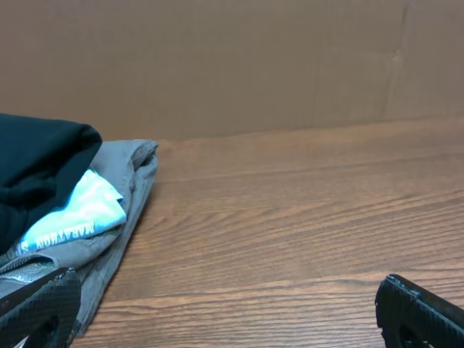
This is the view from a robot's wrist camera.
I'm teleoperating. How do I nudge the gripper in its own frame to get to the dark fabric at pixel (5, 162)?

Left: 0.206 meters, down: 0.042 meters and forward: 0.187 meters.

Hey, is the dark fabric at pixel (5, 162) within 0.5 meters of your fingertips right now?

Yes.

